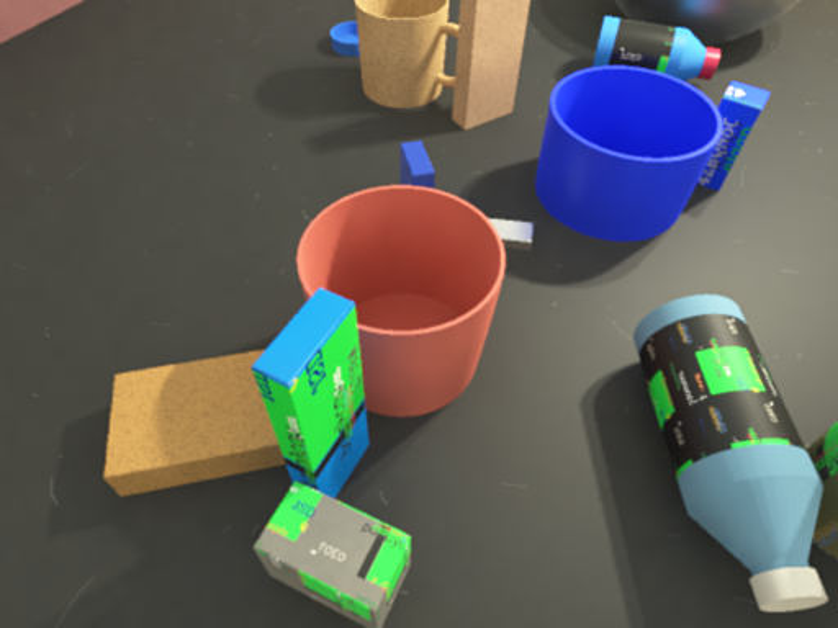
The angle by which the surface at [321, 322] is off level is 1 deg.
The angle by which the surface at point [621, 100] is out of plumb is 1 deg.
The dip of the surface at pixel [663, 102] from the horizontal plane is 90 deg.
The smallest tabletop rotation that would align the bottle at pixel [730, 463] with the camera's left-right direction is 88 deg.
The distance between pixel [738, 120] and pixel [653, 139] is 3 inches.
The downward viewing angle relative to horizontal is 51 deg.
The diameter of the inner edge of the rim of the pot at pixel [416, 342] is 5 inches.
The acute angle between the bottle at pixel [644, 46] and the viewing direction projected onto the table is 74 deg.
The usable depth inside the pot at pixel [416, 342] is 4 inches.
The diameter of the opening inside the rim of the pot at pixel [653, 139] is 5 inches.
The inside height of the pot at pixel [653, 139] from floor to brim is 3 inches.
